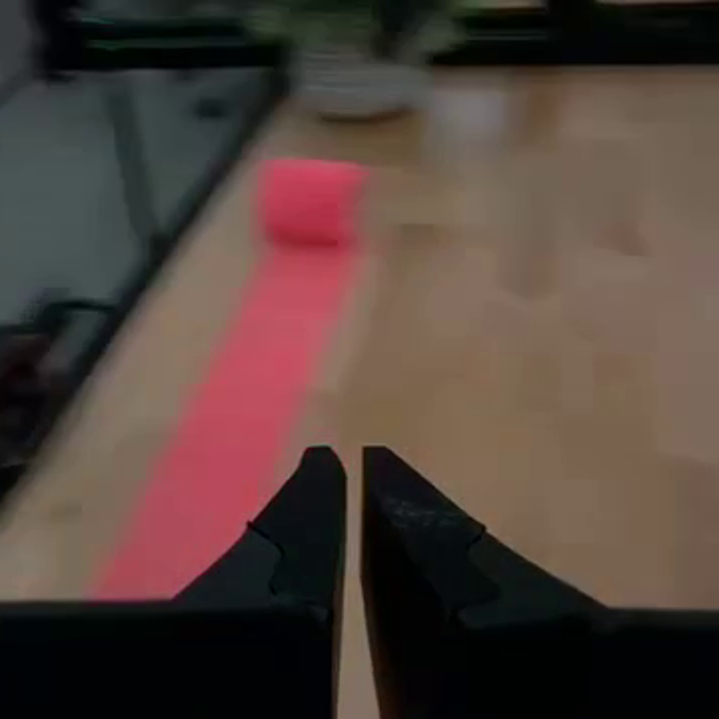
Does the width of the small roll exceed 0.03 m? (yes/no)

Yes.

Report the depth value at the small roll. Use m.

0.342 m.

